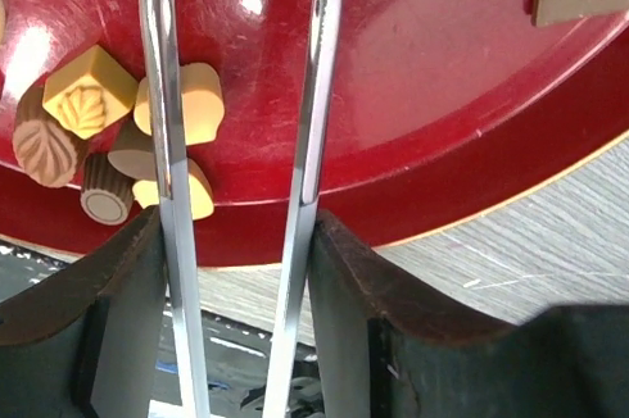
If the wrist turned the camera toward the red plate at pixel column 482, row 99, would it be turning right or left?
Right.
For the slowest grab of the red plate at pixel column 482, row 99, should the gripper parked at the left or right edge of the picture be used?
Left.
